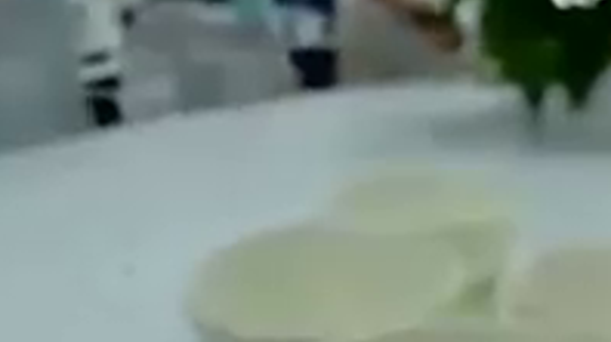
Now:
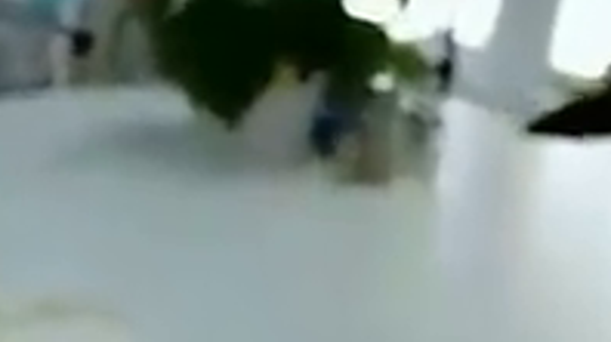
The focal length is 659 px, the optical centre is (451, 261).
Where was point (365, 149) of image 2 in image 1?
out of view
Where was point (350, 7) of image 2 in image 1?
out of view
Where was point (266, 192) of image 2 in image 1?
out of view
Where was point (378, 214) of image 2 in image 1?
out of view
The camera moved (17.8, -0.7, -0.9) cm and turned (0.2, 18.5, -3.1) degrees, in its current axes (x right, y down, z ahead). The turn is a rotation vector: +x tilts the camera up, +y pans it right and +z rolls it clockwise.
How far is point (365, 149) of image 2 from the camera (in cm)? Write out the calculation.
Same point in image 1: out of view, so can't triangulate
Depth ≈ 79.1 cm
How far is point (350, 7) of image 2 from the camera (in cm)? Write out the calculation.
Same point in image 1: out of view, so can't triangulate
Depth ≈ 73.7 cm
